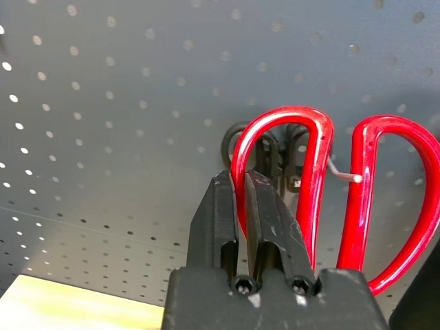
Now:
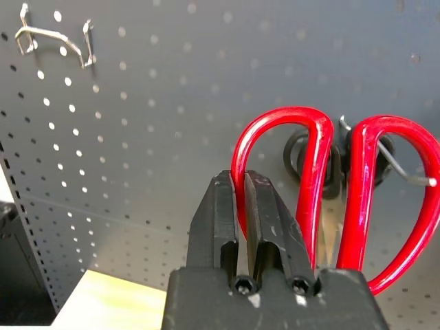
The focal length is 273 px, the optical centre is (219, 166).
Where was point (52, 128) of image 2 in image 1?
out of view
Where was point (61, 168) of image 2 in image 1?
[3, 167]
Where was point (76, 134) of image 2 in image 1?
[20, 129]
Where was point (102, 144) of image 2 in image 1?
[52, 140]
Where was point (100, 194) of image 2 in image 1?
[48, 194]
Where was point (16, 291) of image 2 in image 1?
out of view
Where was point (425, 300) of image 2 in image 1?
hidden
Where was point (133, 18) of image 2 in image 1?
out of view
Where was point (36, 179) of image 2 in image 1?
out of view
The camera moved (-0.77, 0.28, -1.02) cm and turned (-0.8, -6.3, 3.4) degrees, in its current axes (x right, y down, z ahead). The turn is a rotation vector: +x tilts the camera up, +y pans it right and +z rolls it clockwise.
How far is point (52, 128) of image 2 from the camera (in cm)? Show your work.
In image 1: out of view, so can't triangulate
Depth ≈ 25.4 cm
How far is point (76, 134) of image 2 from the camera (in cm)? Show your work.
In image 1: (20, 129)
Lens distortion: small
Corrected for the turn = (20, 129) rotated by (0.8, 6.3, -3.4) degrees = (61, 138)
Disparity in x = 61 - 76 = -15 px
Pixels from centre = 61 - 219 = -158 px
Depth = (focal length * move right - pixels from centre * move ahead) / disparity = (273 * (-0.77) - (-158) * (-1.02)) / (-15) = (-210.21 - 161.16) / (-15) = -371.37 / (-15) = 24.8 cm
